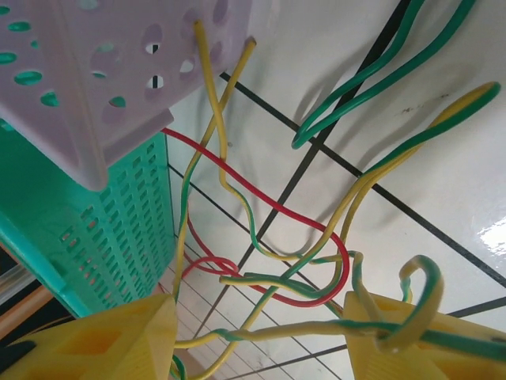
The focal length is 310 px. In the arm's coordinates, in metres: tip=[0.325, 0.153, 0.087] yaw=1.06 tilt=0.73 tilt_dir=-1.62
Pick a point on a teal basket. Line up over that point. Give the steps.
Teal basket: at (99, 248)
Where the gripper would land: (360, 183)
Offset right in the picture ≈ -0.105 m
Offset up in the picture ≈ -0.050 m
Picture right, in the arm's axes = (cos(yaw), sin(yaw)) = (cos(1.06), sin(1.06)) = (0.489, 0.872)
Picture up, in the arm's axes = (-sin(yaw), cos(yaw)) = (-0.872, 0.489)
Move = offset right × picture right + offset up × picture up = -0.105 × (0.489, 0.872) + (-0.050) × (-0.872, 0.489) = (-0.008, -0.116) m
Goal = tip + move = (0.325, 0.153) + (-0.008, -0.116) = (0.317, 0.037) m
Distance to move = √((-0.008)² + (-0.116)²) = 0.116 m
Already lined up (within 0.02 m)? 0.116 ≥ 0.02, so no
